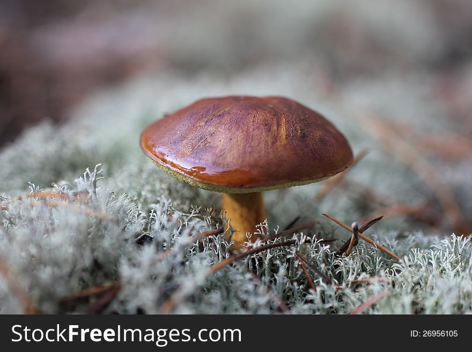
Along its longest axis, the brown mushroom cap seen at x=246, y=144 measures 0.063 meters.
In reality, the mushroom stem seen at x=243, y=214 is 0.014 meters wide.
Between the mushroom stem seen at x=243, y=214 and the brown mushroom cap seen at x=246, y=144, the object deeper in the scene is the mushroom stem.
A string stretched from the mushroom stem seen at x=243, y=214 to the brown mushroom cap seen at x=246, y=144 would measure 0.036 meters.
